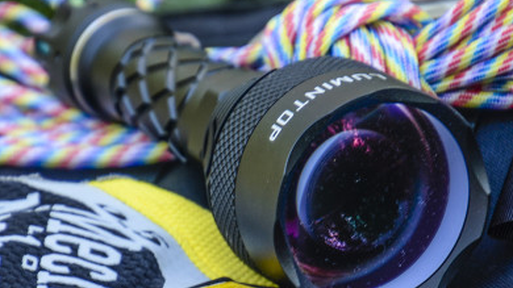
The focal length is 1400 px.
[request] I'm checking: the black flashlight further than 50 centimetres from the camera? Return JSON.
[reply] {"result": false}
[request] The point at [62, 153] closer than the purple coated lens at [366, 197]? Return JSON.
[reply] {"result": false}
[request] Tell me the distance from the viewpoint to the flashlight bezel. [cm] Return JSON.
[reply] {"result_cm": 34.5}
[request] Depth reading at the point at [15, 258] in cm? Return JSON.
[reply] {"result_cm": 37.8}
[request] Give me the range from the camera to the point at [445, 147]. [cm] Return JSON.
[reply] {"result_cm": 37.2}
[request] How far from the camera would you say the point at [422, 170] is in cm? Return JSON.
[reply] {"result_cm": 37.3}
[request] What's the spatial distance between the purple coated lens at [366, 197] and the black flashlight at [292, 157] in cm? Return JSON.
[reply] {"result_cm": 3.1}
